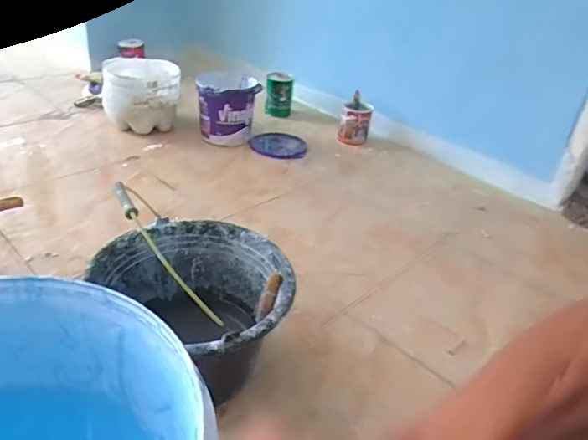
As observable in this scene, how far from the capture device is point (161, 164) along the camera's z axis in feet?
4.416

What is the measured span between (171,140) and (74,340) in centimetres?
113.6

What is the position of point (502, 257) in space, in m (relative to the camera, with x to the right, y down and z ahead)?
(0.492, 0.088, 1.149)

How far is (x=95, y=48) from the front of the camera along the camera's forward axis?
197.7cm

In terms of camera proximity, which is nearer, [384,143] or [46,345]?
[46,345]

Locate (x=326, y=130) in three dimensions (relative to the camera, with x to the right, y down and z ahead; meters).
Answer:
(0.118, -0.325, 1.771)

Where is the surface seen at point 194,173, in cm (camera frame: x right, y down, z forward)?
(-27.0, -12.6, 131.9)

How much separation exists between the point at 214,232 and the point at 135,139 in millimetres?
799

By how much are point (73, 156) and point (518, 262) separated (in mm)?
1197

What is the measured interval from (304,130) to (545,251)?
0.920 m

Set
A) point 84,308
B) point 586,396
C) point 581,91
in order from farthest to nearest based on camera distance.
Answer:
point 581,91, point 84,308, point 586,396

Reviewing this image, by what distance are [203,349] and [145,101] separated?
105.1cm

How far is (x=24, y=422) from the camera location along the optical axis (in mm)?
485

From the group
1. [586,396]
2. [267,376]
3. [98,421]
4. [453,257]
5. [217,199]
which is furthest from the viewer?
[217,199]

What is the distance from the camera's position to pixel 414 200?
141.8cm

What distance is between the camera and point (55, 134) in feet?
4.699

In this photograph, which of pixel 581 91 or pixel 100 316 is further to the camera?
pixel 581 91

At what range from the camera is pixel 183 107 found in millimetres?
1712

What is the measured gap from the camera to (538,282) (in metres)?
1.133

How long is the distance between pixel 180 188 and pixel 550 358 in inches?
43.17

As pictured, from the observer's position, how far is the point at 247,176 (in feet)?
4.309

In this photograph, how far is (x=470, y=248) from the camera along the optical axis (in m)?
1.144

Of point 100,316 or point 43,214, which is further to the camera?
point 43,214
